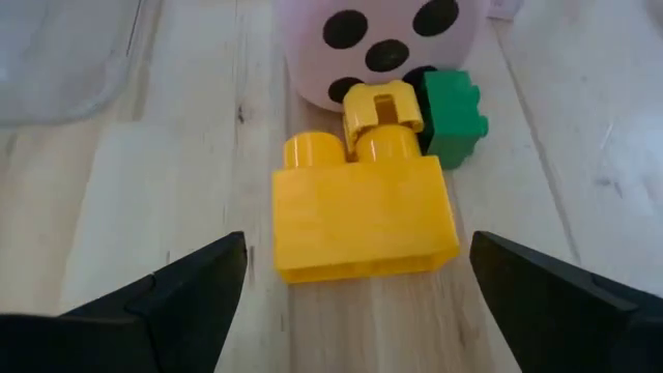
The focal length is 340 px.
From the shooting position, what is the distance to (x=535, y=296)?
0.08 meters

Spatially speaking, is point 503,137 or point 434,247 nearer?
point 434,247

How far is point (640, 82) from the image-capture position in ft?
0.58

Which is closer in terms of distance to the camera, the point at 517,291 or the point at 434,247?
the point at 517,291

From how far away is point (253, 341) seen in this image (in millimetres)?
130

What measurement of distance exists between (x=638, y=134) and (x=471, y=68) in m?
0.09

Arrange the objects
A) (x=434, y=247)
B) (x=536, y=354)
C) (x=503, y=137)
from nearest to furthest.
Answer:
(x=536, y=354) < (x=434, y=247) < (x=503, y=137)

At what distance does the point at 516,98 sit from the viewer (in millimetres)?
174

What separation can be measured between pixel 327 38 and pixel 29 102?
0.17 metres

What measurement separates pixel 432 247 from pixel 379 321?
41 millimetres

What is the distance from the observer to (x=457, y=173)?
0.16 m

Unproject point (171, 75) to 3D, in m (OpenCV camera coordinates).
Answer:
(-0.090, -0.064, 0.185)

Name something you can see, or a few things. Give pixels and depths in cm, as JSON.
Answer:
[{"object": "green block", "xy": [455, 114], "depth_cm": 13.3}, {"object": "yellow block", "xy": [362, 207], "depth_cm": 11.8}, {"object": "pink die", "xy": [383, 41], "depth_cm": 12.7}]

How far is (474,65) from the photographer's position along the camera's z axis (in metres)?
0.18

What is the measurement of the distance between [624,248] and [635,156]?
0.05 metres

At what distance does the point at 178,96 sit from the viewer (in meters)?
0.18

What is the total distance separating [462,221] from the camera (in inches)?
5.83

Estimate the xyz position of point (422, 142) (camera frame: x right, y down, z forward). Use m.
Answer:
(0.037, -0.020, 0.141)
